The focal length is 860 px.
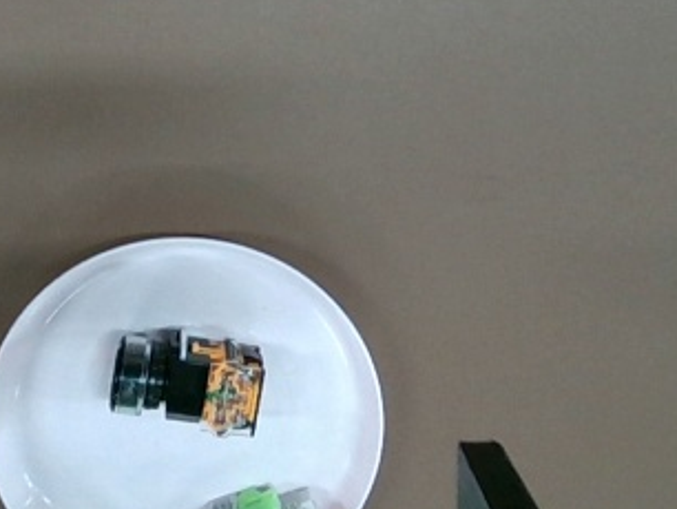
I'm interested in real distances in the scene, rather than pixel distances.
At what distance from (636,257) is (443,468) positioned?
13.8cm

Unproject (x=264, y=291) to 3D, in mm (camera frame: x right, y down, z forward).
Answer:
(-35, 16, 403)

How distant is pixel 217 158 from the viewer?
386 mm

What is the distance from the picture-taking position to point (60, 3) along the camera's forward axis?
35.8 centimetres

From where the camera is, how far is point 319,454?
0.430m

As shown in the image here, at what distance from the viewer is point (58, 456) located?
0.415 meters

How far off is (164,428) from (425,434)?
0.127 m

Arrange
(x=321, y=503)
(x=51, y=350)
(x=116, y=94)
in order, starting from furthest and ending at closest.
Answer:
(x=321, y=503), (x=51, y=350), (x=116, y=94)

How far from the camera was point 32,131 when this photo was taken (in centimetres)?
37.2

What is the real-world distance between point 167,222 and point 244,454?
121mm

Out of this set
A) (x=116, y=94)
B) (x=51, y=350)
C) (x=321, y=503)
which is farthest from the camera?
(x=321, y=503)

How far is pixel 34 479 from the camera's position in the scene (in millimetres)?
412

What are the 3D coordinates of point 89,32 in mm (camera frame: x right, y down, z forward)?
(-110, -98, 363)

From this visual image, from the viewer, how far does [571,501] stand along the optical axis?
0.456 meters

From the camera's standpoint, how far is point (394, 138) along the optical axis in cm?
39.3

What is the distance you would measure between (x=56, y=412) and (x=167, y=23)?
0.192 meters

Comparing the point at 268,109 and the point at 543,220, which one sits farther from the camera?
the point at 543,220

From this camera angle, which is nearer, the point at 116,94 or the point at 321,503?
the point at 116,94

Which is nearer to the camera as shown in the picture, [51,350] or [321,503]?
[51,350]

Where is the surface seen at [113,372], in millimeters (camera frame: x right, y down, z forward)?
(-100, 52, 381)

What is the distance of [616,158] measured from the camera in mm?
408

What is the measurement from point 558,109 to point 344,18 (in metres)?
0.108

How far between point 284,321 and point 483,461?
0.267 m
